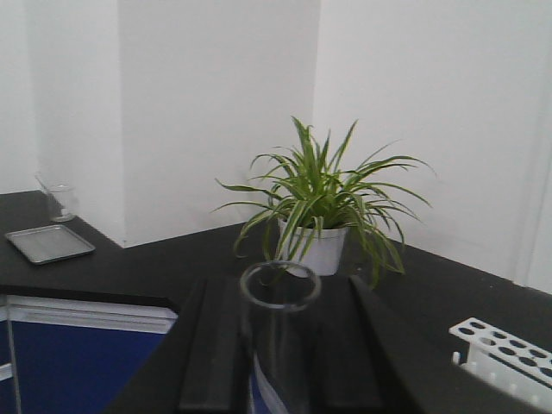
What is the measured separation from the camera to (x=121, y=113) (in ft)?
3.37

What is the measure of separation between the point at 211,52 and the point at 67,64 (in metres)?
0.43

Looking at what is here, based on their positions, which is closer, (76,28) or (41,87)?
(76,28)

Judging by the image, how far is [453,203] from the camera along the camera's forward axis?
1.18 metres

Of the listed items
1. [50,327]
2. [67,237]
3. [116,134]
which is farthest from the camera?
[67,237]

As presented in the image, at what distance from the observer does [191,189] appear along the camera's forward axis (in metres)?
1.21

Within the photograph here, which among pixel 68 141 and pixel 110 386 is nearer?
pixel 110 386

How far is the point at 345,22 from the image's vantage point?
1359 millimetres

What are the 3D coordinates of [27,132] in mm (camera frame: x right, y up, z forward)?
(-894, 225, 1539)

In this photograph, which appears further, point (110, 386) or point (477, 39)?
point (477, 39)

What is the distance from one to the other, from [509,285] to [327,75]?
2.735ft

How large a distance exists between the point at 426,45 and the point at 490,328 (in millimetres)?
805

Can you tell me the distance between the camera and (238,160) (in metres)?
1.31

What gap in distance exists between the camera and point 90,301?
89.3 centimetres

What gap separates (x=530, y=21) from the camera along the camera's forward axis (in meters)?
0.99

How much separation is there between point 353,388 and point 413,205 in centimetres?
125.2

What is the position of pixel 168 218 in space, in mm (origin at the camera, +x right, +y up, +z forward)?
(-298, -66, 1177)

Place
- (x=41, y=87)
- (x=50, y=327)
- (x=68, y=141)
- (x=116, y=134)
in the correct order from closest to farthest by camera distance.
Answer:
(x=50, y=327) → (x=116, y=134) → (x=68, y=141) → (x=41, y=87)

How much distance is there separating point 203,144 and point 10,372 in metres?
0.72

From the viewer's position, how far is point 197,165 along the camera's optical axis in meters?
1.21

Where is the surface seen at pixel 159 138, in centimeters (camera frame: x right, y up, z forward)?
(-30.5, 14.7, 110.6)

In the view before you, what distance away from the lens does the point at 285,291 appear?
0.10 metres

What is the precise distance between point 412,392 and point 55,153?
5.121 feet
